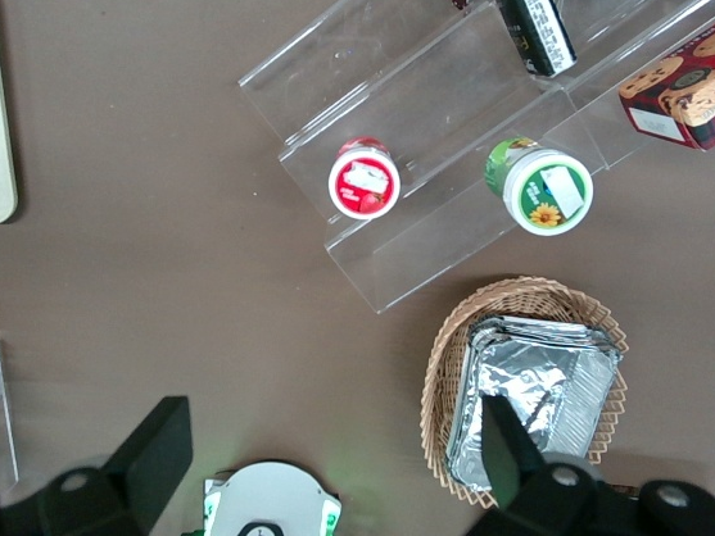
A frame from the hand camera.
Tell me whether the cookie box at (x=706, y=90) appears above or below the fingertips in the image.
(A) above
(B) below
A
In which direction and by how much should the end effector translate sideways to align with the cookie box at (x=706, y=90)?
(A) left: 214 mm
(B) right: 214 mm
B
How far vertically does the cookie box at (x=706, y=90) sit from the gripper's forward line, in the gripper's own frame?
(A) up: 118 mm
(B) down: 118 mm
A
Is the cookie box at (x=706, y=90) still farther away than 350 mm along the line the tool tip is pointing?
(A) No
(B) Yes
A
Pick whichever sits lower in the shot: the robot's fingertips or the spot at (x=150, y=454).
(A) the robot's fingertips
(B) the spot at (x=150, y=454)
B
